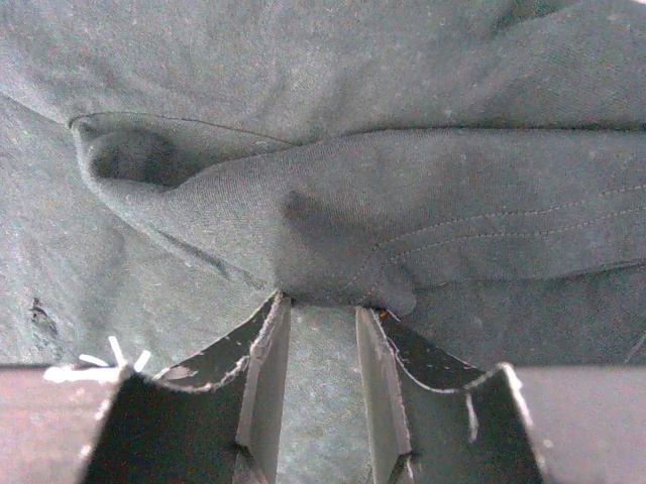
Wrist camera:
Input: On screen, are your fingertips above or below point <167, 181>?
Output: below
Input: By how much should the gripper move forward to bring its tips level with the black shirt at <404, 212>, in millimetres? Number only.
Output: 8
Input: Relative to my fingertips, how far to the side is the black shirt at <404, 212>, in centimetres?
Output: right: 2.6
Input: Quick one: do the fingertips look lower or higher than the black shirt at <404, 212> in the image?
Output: lower
